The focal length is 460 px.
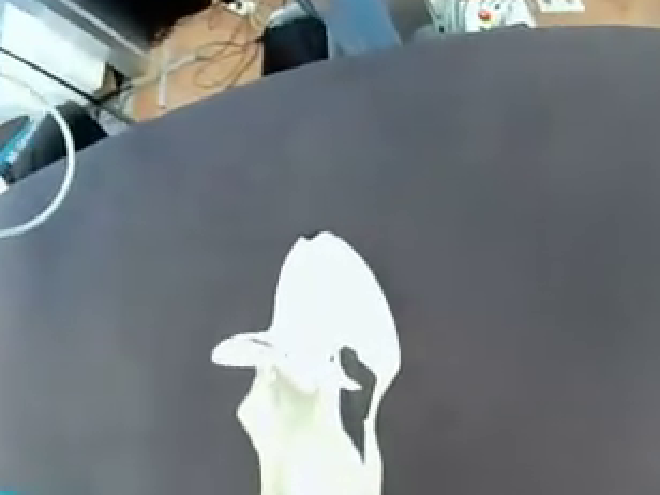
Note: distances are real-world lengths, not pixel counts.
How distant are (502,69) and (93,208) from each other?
24.82 inches

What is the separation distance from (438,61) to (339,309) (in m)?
0.329

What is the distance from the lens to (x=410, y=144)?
1.590ft

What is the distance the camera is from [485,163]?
44.6cm

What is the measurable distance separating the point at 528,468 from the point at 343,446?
0.565 ft

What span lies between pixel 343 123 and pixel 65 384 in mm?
545

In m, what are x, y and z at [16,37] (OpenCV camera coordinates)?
(-1.390, -1.122, 1.650)

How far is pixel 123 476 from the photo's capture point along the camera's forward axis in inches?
19.09

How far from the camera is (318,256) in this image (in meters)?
0.412

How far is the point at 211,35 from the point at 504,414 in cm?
205.4

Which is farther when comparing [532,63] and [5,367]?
[5,367]

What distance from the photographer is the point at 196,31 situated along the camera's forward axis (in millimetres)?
1989

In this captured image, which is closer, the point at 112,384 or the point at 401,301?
the point at 401,301

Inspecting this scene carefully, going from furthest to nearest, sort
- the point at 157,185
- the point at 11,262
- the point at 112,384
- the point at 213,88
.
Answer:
the point at 213,88 → the point at 11,262 → the point at 157,185 → the point at 112,384

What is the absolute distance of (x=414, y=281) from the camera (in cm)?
43.6

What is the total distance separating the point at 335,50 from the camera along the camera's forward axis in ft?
3.511

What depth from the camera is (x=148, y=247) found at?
0.585m

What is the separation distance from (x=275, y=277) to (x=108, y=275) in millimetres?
282

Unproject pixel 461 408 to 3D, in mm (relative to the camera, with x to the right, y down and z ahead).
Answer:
(124, 136, 379)

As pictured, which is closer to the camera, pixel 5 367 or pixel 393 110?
pixel 393 110

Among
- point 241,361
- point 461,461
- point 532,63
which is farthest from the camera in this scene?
point 532,63

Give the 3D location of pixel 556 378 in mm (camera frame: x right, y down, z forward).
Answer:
(207, 101, 357)

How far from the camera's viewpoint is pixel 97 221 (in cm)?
65.2
